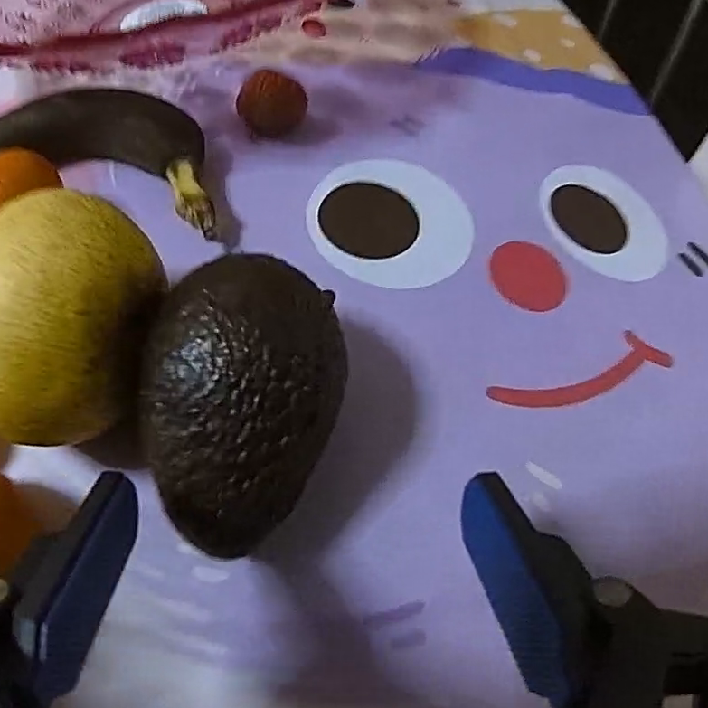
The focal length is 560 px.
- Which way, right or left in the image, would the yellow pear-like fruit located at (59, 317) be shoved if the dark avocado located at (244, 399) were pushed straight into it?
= left
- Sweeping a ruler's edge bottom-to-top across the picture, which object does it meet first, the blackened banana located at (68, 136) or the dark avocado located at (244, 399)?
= the dark avocado
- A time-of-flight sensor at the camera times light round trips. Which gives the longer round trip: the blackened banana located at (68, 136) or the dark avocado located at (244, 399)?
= the blackened banana
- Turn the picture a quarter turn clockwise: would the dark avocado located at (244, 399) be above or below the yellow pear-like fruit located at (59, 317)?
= below
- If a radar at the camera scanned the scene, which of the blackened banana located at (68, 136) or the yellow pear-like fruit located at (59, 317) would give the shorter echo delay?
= the yellow pear-like fruit
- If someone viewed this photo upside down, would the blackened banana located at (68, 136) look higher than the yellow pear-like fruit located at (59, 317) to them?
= no
